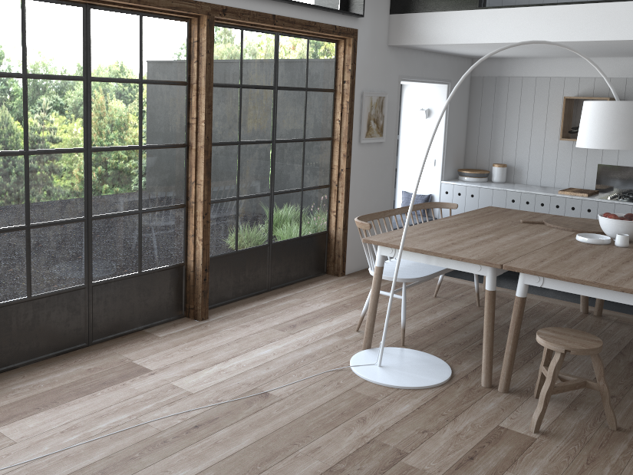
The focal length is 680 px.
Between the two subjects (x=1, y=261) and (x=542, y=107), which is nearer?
(x=1, y=261)

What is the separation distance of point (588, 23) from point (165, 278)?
3.79 m

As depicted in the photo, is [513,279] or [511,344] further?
[513,279]

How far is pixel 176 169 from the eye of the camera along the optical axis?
4.71m

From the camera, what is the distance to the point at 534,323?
528 cm

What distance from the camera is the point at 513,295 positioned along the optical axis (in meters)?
5.99

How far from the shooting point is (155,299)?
4757 millimetres

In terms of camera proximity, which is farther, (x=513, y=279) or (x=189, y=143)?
(x=513, y=279)

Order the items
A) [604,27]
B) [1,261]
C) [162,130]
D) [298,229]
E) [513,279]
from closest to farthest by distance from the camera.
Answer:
[1,261], [162,130], [604,27], [298,229], [513,279]

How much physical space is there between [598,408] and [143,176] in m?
3.10

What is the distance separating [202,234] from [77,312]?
1.03m

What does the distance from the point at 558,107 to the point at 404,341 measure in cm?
393

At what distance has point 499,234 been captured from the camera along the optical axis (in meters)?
4.74

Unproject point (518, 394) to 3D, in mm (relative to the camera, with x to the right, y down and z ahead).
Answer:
(1153, 895, 3991)

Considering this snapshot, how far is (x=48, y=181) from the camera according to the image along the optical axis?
12.9ft

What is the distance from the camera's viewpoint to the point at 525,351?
4673 mm

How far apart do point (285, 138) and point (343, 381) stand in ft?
7.68

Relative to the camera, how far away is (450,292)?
6.00m

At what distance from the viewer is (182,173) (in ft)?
15.7

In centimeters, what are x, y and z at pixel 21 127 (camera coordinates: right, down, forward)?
(-167, -62, 373)

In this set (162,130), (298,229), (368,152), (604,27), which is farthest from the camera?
(368,152)

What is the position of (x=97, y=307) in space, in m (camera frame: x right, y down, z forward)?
(-1.42, 0.45, 4.37)

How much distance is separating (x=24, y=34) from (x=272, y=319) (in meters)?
2.59
